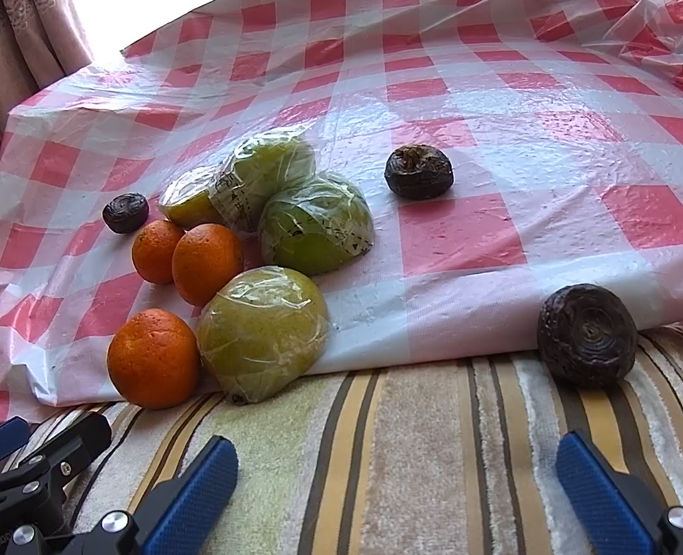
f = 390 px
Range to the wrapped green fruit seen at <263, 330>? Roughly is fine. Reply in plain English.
The wrapped green fruit seen at <263, 330> has a depth from the camera of 0.14 m.
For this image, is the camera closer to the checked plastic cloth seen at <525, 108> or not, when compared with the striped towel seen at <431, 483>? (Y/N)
N
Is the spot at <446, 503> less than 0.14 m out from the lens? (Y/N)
Y
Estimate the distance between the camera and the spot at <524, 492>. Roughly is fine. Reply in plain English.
Seen from the camera, the spot at <524, 492> lies at a depth of 0.08 m.
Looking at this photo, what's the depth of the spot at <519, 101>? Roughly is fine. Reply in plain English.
In camera coordinates, the spot at <519, 101> has a depth of 0.28 m.
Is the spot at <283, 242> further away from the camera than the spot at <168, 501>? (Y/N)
Y
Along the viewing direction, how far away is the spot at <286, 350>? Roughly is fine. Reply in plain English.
The distance from the camera to the spot at <286, 350> is 0.14 m.
